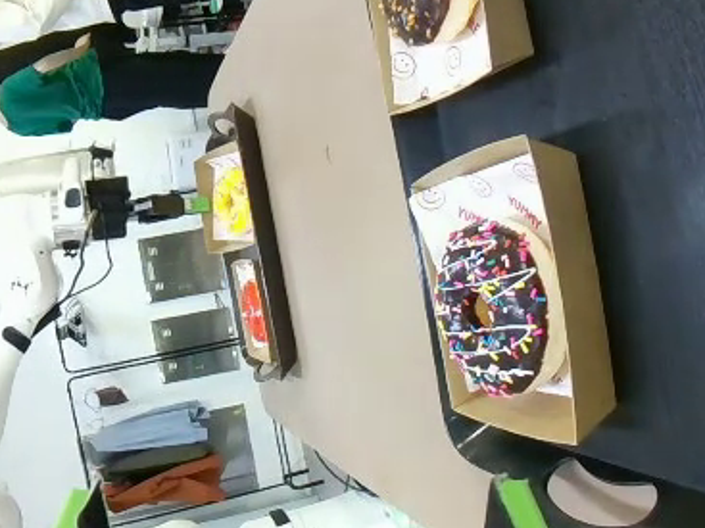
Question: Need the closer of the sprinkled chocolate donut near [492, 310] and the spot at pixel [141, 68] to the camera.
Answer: The sprinkled chocolate donut near [492, 310] is nearer the lens.

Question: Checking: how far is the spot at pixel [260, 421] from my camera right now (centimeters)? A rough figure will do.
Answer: The spot at pixel [260, 421] sits about 453 centimeters away.

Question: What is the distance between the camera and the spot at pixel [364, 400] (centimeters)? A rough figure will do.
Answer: Approximately 69 centimeters.

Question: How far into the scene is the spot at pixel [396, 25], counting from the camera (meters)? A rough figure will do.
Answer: Looks like 0.40 meters.

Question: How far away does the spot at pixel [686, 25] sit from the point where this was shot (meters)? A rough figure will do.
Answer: It's roughly 0.24 meters from the lens.

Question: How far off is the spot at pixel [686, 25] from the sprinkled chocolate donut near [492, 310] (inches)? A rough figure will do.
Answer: Around 7 inches.

